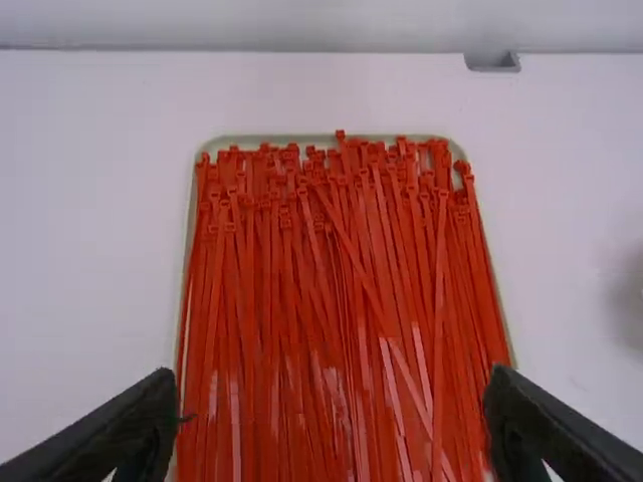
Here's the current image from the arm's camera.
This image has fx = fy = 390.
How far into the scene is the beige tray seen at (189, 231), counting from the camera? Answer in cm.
33.6 centimeters
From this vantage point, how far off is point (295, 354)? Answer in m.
0.298 meters
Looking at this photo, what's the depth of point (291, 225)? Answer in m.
0.338 meters
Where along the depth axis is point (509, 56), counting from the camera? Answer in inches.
18.8 inches
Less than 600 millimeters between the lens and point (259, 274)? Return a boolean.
true
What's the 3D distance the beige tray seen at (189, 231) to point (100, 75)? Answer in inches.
8.8 inches
